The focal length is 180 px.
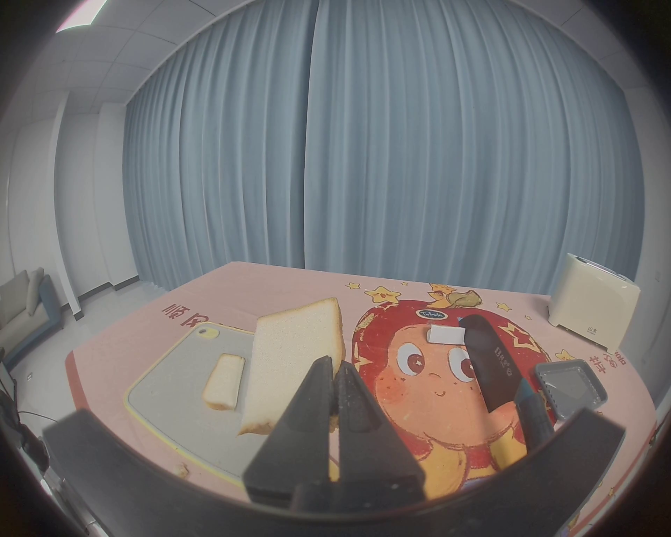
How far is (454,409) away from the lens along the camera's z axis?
0.492ft

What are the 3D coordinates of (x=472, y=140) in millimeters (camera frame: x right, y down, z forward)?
(618, -584, 591)

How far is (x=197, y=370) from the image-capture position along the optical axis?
0.598 feet

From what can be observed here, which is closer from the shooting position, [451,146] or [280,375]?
[280,375]

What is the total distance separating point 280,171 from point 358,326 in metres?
0.929

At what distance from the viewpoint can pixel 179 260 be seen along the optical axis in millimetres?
1421

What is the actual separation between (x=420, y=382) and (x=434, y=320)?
0.500 ft

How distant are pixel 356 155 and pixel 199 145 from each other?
45.96 inches

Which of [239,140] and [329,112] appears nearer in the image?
[329,112]

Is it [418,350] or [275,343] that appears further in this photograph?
[418,350]

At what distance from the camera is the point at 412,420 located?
0.486 ft

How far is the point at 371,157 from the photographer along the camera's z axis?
77.2cm

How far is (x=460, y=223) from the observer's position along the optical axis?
2.437ft

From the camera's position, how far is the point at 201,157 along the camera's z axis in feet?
3.295

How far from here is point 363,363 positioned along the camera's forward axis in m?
0.227

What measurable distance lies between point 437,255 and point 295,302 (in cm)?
75.6

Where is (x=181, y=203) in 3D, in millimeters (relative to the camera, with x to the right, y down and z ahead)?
(-1274, -535, 1172)

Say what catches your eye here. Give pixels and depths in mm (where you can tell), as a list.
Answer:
- dark square plate (569, 386)
- black knife (493, 363): 158 mm
